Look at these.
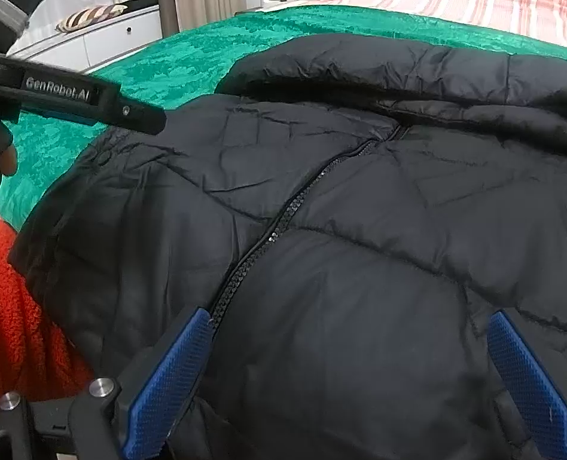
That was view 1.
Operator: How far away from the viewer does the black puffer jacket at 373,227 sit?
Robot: 7.0 in
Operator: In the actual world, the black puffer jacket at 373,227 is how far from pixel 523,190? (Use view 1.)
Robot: 3.8 in
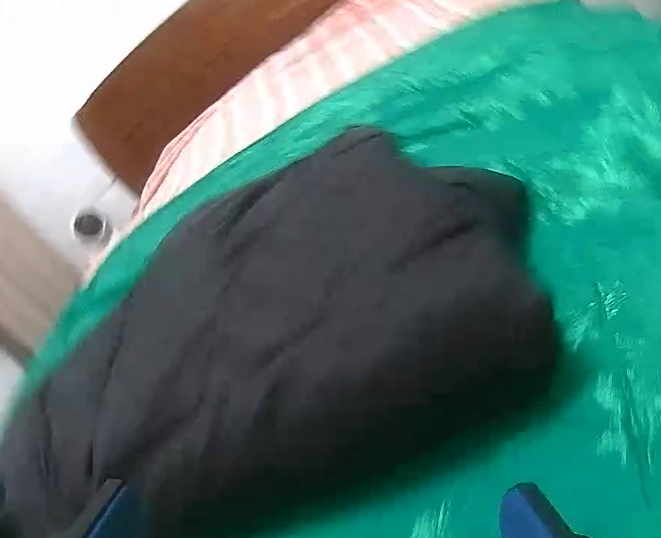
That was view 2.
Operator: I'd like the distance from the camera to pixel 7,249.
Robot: 78.8 in
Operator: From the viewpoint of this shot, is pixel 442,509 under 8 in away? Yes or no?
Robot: yes
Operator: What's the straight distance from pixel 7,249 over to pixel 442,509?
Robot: 100.5 in
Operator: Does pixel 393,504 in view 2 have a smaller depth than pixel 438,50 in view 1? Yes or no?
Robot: yes
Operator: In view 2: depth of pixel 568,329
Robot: 7.5 in
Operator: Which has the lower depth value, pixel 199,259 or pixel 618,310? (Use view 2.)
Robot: pixel 618,310
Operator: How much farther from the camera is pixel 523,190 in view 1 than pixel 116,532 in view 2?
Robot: 4.0 in
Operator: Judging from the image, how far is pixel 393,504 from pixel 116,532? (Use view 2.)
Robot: 5.2 in
